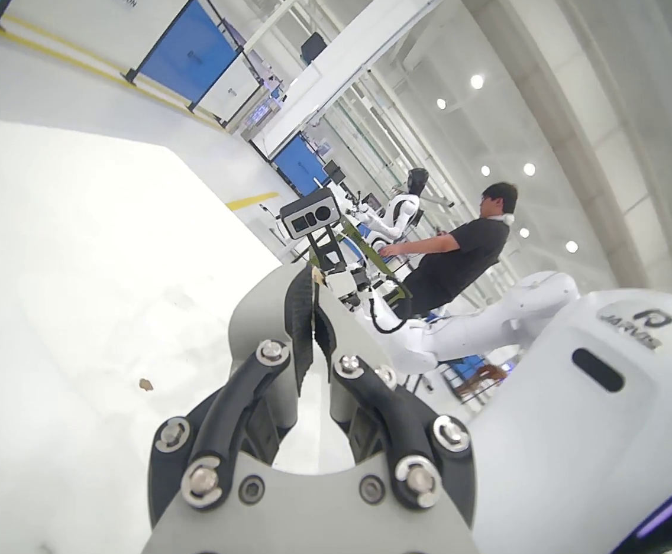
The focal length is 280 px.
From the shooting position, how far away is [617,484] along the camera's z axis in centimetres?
24.7

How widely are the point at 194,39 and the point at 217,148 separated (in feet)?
3.88

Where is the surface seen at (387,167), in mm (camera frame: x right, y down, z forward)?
(1069, -2275, 6004)

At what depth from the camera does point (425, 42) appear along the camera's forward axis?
4.42m

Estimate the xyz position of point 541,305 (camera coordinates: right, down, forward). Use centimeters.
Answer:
(37.1, 5.1, 51.3)

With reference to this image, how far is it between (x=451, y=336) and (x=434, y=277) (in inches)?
52.25

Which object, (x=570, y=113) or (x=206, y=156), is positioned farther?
(x=570, y=113)

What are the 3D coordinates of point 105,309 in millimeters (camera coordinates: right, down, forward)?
(-232, 32, 265)

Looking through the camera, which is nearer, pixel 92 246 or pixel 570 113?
pixel 92 246

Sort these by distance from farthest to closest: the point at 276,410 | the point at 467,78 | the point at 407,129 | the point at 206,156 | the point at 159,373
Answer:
1. the point at 407,129
2. the point at 467,78
3. the point at 206,156
4. the point at 159,373
5. the point at 276,410

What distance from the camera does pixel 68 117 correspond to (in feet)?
5.06

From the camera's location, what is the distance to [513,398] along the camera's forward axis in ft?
1.26

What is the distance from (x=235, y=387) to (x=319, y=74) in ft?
18.19

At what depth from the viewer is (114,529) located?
15.7 cm

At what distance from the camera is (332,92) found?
4.64m

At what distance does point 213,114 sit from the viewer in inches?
176.43

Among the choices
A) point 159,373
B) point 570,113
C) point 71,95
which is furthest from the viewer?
point 570,113

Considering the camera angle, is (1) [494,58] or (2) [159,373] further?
(1) [494,58]

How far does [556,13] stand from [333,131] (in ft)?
12.63

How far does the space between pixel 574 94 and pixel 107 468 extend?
4844 millimetres

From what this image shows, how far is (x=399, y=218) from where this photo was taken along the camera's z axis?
264.5 centimetres

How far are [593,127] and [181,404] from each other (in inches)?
193.20

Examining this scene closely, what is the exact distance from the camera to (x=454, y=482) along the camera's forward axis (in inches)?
2.47
